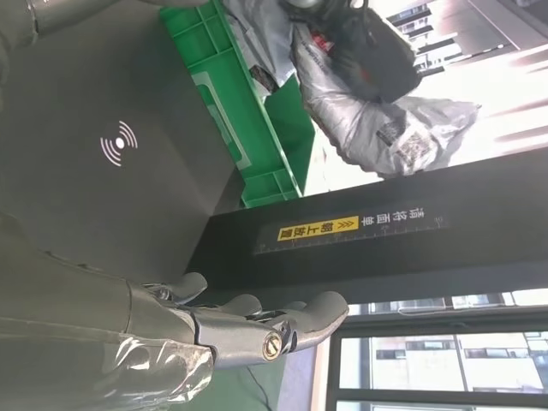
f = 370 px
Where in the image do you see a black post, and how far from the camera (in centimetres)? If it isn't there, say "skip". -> (417, 244), 35.6 centimetres
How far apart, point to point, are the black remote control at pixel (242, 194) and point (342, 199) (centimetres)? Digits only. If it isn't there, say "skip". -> skip
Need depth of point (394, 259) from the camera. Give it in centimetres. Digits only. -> 35.2
